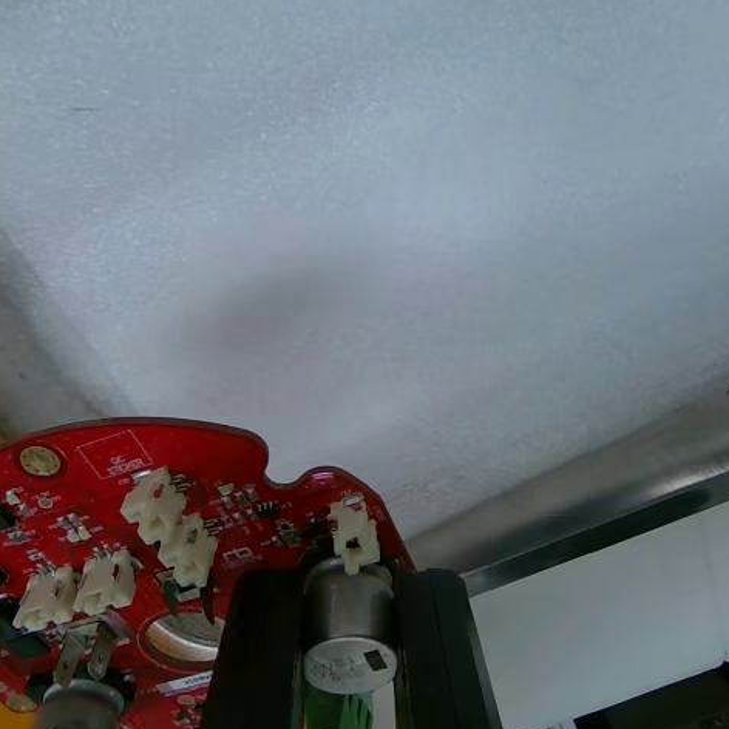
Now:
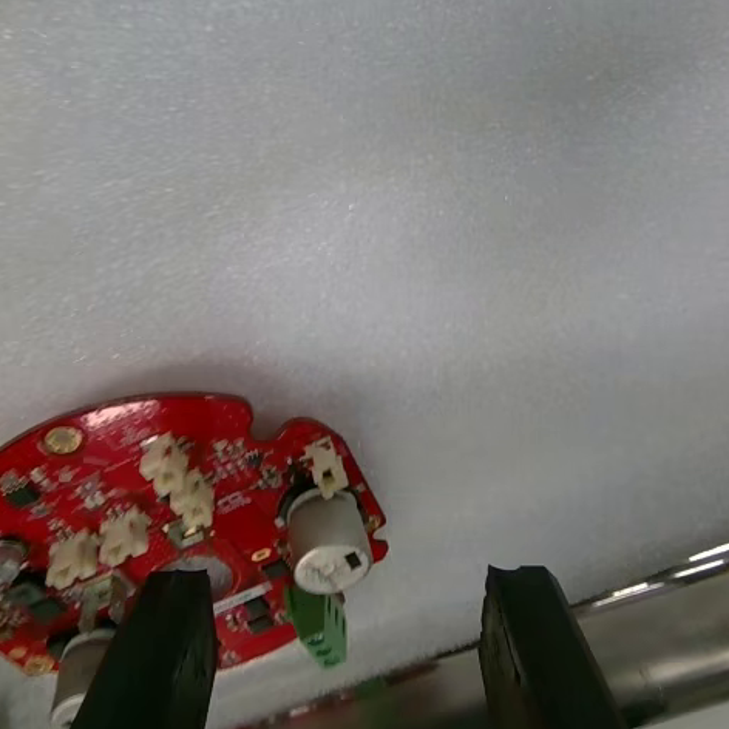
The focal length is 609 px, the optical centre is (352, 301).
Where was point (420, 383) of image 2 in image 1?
[511, 220]
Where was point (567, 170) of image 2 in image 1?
[625, 17]
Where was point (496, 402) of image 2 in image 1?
[575, 232]
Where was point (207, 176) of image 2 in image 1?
[331, 50]
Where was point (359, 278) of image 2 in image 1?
[456, 129]
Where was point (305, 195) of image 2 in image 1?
[409, 59]
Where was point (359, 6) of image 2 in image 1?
out of view
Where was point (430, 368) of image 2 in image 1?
[518, 205]
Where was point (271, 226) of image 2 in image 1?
[383, 89]
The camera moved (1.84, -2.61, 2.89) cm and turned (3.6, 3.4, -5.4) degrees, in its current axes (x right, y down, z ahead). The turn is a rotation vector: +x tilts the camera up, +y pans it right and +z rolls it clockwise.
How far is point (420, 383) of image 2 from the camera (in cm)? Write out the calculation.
In image 1: (511, 220)
Lens distortion: small
Corrected for the turn = (511, 220) rotated by (-3.6, -3.4, 5.4) degrees = (477, 273)
Disparity in y = 273 - 383 = -110 px
Pixels from centre = 273 - 301 = -28 px
Depth = (focal length × move down - pixels from centre × move ahead) / disparity = (609 × (-2.61) - (-28) × 2.89) / (-110) = (-1589.49 - (-80.92)) / (-110) = -1508.57 / (-110) = 13.7 cm
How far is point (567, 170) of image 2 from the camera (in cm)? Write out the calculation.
In image 1: (625, 17)
Lens distortion: small
Corrected for the turn = (625, 17) rotated by (-3.6, -3.4, 5.4) degrees = (599, 92)
Disparity in y = 92 - 170 = -78 px
Pixels from centre = 92 - 301 = -209 px
Depth = (focal length × move down - pixels from centre × move ahead) / disparity = (609 × (-2.61) - (-209) × 2.89) / (-78) = (-1589.49 - (-604.01)) / (-78) = -985.48 / (-78) = 12.6 cm
